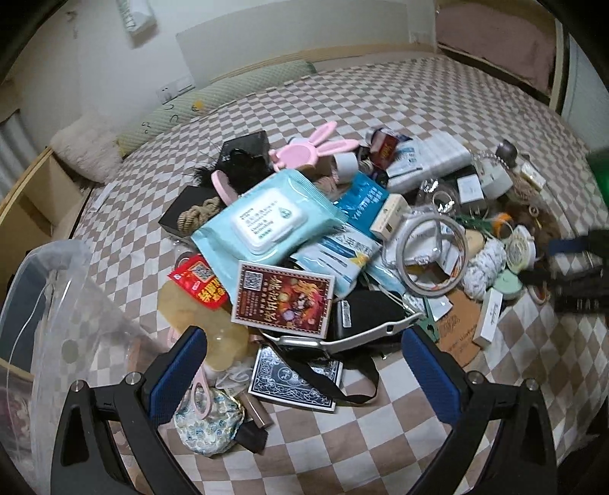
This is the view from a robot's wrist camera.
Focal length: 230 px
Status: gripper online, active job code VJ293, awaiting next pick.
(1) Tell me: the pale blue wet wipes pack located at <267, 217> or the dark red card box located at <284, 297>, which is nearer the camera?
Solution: the dark red card box
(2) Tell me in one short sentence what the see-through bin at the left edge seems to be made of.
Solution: It seems to be made of clear plastic.
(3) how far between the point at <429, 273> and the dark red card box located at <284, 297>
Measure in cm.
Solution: 17.1 cm
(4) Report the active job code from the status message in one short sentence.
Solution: The active job code is VJ293.
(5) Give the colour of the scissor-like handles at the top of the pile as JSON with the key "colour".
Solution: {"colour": "pink"}
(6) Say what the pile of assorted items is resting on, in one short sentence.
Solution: The pile is resting on a checkered cloth surface.
